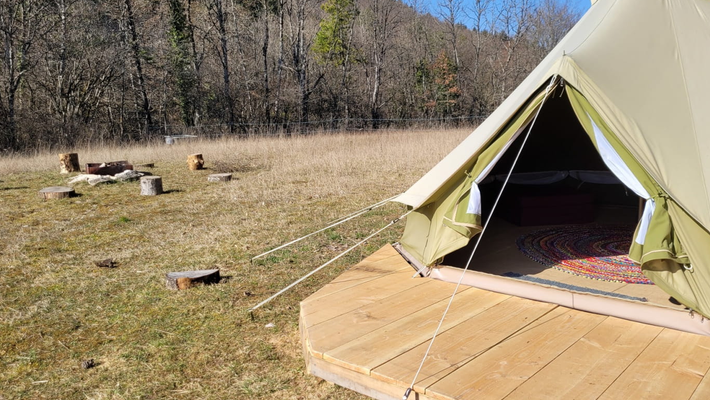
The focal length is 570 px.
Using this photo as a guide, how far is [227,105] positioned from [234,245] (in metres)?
13.4

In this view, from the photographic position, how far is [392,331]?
2748mm

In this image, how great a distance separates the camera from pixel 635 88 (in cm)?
301

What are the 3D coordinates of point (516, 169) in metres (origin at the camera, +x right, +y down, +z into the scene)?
(1.68, -0.32, 5.88)

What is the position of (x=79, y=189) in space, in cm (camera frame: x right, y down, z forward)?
(-393, -15, 818)

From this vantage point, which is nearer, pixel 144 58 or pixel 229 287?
pixel 229 287

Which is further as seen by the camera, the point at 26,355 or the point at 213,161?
the point at 213,161

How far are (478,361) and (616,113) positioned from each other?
146cm

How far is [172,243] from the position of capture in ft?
16.9

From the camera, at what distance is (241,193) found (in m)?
7.52

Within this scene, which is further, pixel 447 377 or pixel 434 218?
pixel 434 218

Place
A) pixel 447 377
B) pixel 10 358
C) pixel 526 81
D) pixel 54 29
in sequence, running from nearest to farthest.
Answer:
pixel 447 377 → pixel 10 358 → pixel 526 81 → pixel 54 29

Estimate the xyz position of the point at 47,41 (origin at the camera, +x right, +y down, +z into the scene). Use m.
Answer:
(-7.41, -3.82, 13.86)

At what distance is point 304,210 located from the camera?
6355 mm

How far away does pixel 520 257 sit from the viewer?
156 inches

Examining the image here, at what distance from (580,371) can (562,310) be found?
708 millimetres

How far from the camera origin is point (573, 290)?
3.11 meters

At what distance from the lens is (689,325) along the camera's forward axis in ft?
8.63

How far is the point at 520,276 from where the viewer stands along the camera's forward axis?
3.50 meters

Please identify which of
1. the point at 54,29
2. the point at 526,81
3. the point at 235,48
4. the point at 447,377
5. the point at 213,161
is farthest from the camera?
the point at 235,48

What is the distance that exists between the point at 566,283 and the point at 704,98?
124 centimetres

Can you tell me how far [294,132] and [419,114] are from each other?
7.27 metres

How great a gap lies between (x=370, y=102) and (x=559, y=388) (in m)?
19.7
